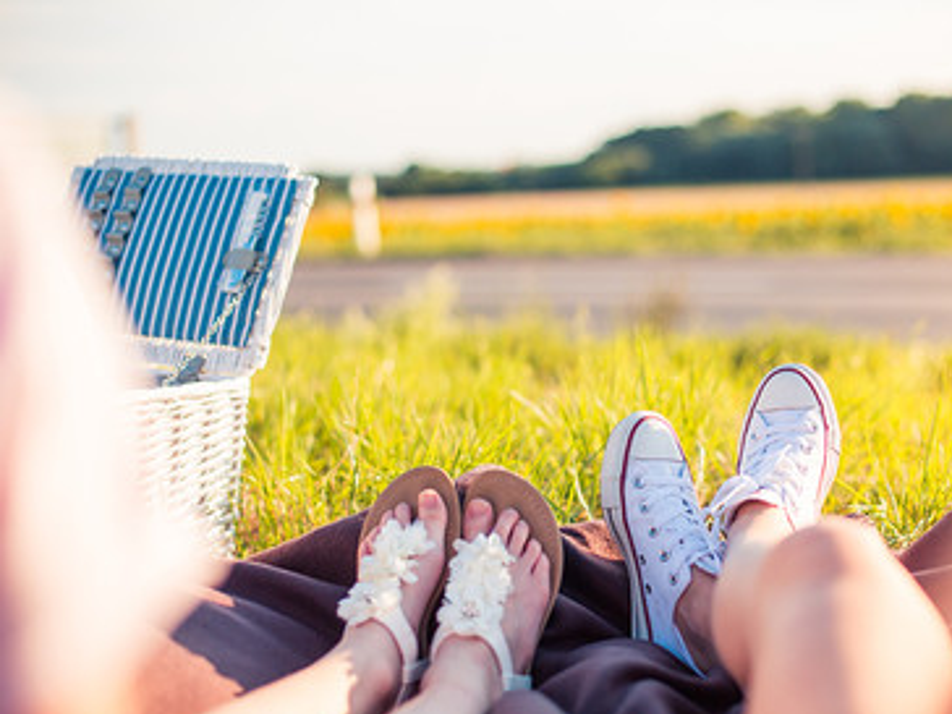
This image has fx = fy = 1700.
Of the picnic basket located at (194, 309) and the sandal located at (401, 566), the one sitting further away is the picnic basket.
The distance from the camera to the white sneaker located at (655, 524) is 1.66 metres.
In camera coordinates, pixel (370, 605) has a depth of 1.48 metres.
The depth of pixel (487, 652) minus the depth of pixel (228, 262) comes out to -0.34 metres.
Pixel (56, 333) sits 1.06 metres from the camera.
